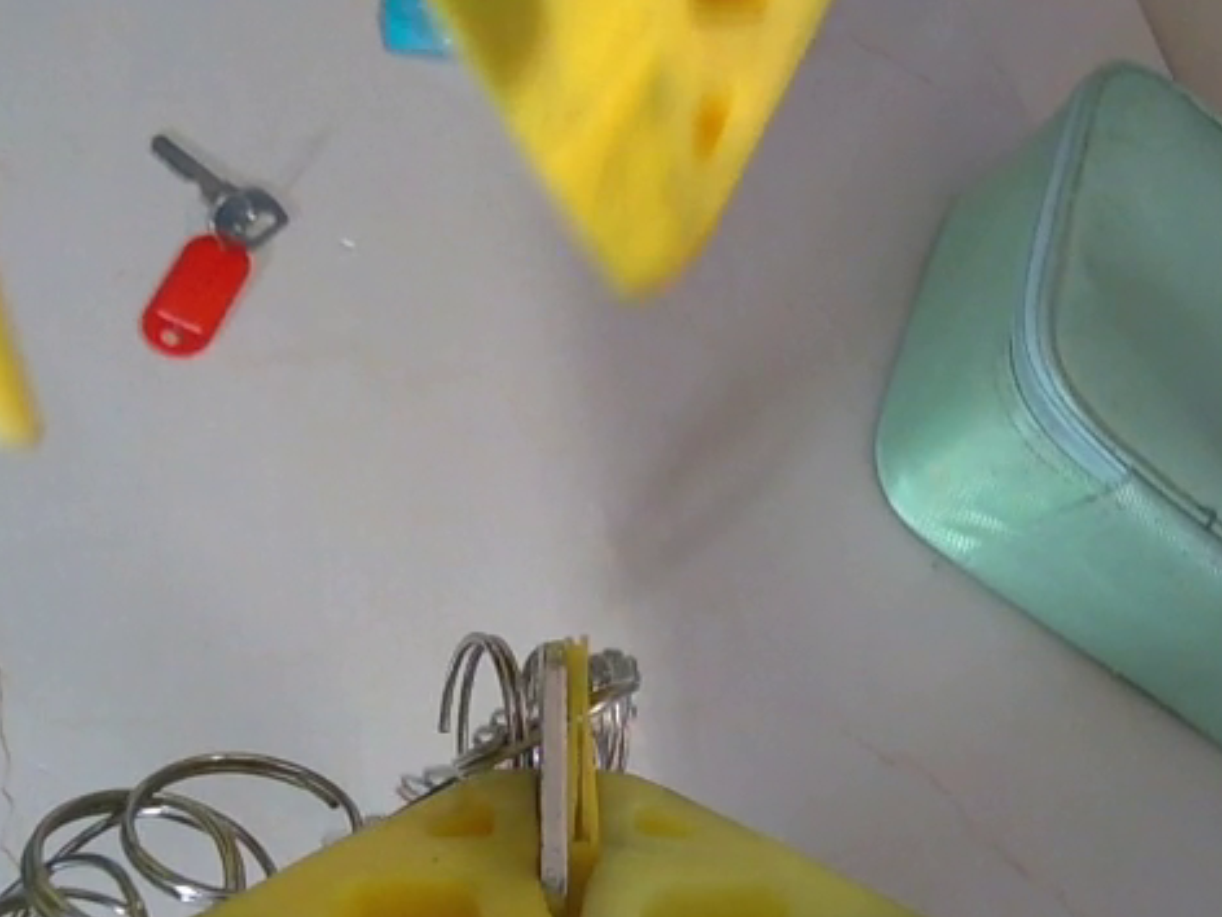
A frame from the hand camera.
The red key — how wide is it in reality, in centimeters?

2.2 centimeters

How far away does the red key sit from the point where this was shot, in centimeters?

32.9 centimeters

